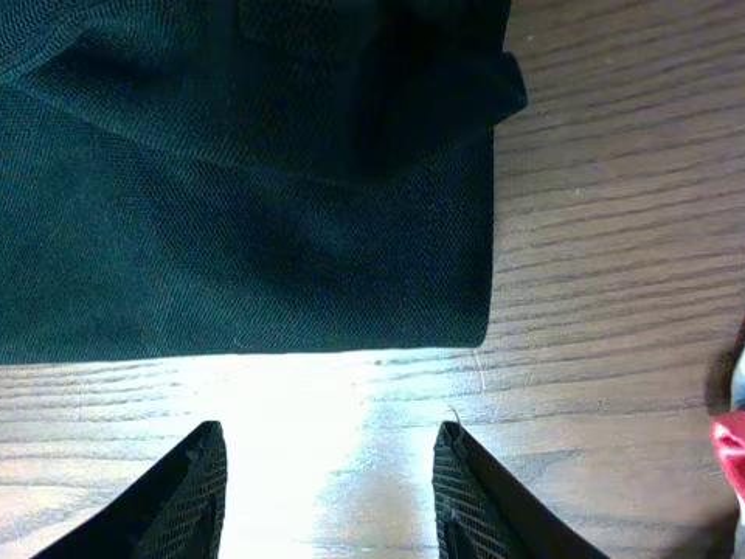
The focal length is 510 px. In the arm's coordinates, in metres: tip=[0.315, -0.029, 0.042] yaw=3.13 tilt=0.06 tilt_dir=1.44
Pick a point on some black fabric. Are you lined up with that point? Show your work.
Black fabric: pixel (159, 177)
Where the gripper would land: (333, 347)
Error right in the picture ≈ -0.041 m
Error up in the picture ≈ 0.041 m
Picture right, in the arm's axes = (cos(yaw), sin(yaw)) = (cos(3.13), sin(3.13)) = (-1.000, 0.012)
Picture up, in the arm's axes = (-sin(yaw), cos(yaw)) = (-0.012, -1.000)
Move = error right · picture right + error up · picture up = -0.041 · (-1.000, 0.012) + 0.041 · (-0.012, -1.000) = (0.041, -0.041) m
Target = tip + move = (0.315, -0.029) + (0.041, -0.041) = (0.356, -0.070) m
Length of the move = √(0.041² + (-0.041)²) = 0.058 m
Lined up (within 0.02 m)? 0.058 ≥ 0.02, so no
